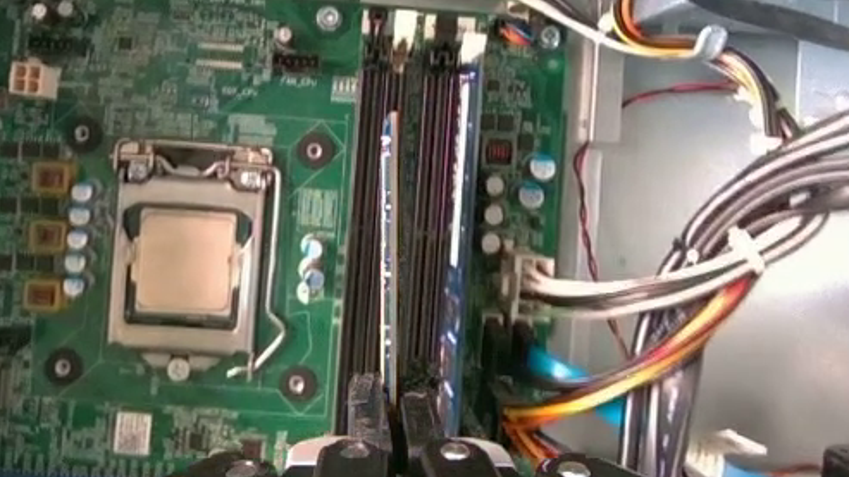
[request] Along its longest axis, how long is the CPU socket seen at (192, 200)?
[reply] about 0.067 m
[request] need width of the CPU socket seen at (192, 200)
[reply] about 0.047 m
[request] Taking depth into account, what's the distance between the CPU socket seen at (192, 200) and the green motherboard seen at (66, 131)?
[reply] about 0.047 m
